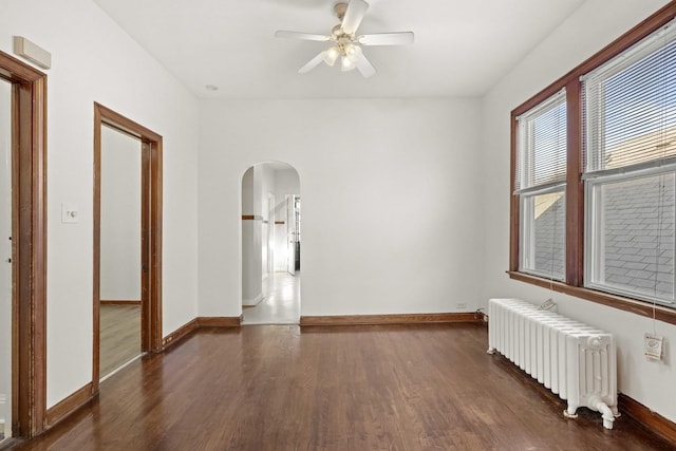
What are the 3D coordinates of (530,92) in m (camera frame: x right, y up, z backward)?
(1.82, 1.26, -3.49)

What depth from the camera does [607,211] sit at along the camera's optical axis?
8.56ft

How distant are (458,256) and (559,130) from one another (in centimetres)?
193

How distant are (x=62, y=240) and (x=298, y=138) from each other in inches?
111

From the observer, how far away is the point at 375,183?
460 cm

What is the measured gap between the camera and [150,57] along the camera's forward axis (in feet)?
11.3

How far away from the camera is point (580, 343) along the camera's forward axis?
2273mm

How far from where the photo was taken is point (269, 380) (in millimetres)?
2889

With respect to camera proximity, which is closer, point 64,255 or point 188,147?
point 64,255

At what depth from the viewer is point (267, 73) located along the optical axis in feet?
12.5

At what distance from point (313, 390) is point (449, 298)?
2.50 metres

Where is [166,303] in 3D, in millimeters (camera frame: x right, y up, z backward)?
(-1753, -798, -3777)

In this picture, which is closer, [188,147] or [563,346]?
[563,346]

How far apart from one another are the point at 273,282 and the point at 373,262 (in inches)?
158

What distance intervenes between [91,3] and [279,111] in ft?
7.34

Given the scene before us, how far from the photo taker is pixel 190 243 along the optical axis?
4375 millimetres

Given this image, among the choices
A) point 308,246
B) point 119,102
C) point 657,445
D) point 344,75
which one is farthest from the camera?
point 308,246

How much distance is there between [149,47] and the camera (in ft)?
10.8

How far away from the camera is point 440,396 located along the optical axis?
2.61 meters

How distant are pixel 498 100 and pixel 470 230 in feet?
5.09

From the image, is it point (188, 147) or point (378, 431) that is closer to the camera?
point (378, 431)

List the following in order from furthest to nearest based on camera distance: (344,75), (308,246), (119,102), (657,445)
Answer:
(308,246) > (344,75) > (119,102) > (657,445)

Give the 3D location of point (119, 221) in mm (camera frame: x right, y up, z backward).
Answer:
(-3264, 63, -5535)
